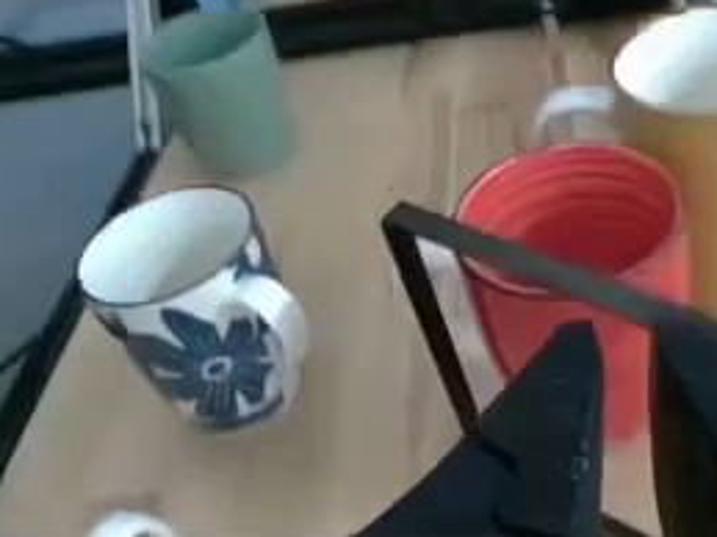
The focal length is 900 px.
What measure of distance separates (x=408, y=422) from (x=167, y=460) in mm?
125

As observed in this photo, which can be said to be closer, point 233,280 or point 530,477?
point 530,477

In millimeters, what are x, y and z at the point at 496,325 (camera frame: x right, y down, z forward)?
(49, 20, 312)

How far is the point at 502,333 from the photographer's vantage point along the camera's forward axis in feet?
1.022

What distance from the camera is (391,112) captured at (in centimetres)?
68.7

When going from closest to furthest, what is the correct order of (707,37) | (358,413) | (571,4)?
(707,37) → (358,413) → (571,4)

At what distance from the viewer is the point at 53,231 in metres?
2.309

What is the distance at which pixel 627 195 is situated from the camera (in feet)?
1.108

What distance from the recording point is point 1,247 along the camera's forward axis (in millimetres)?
2304

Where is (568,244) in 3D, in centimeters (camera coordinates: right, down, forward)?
(8.5, -0.9, 35.5)

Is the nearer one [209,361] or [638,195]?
[638,195]

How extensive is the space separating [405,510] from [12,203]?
8.316 feet

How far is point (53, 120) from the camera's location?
107.77 inches

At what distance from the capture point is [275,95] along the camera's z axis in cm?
64.7

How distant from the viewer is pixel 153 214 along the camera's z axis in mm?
473

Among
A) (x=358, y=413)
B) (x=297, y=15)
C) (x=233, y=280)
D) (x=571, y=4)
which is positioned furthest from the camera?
(x=297, y=15)

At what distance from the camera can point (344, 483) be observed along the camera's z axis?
1.477 ft

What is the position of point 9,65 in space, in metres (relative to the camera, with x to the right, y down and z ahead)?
(-0.305, -0.185, 0.870)

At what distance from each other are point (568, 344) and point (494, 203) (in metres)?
0.259

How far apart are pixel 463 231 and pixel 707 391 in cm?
20.3

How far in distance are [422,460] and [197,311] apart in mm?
127

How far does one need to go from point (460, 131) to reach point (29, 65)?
0.432 meters
